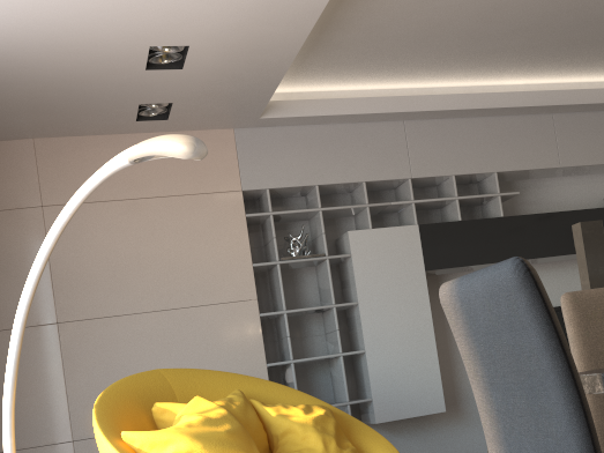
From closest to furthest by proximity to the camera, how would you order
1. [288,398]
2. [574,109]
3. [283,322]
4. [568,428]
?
1. [568,428]
2. [288,398]
3. [283,322]
4. [574,109]

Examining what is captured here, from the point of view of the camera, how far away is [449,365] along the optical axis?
283 inches

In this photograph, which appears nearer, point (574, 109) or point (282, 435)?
point (282, 435)

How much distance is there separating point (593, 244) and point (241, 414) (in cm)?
201

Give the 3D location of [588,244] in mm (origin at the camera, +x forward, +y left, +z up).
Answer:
(3680, -1054, -60)

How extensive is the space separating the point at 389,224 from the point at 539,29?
74.9 inches

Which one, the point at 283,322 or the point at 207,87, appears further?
the point at 283,322

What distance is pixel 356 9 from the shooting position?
5395 mm

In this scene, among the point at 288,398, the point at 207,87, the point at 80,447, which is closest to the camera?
the point at 288,398

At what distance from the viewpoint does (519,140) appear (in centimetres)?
717

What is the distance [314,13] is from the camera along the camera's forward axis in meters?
4.85

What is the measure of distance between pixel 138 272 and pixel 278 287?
0.86 meters

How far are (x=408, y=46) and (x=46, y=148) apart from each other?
2.23 m

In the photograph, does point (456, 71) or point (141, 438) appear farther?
point (456, 71)

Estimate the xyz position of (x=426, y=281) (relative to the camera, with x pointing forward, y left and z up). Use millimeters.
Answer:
(7257, -878, -387)

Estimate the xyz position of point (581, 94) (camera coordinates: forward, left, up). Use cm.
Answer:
(710, -197, 96)

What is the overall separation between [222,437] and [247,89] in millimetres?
2244

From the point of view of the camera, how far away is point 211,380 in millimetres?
5303

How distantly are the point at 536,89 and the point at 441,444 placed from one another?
2.62 metres

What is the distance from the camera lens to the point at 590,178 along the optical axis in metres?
7.66

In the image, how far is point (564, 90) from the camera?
23.2 feet

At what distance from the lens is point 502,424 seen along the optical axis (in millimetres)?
1633

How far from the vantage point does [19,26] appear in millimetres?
4723
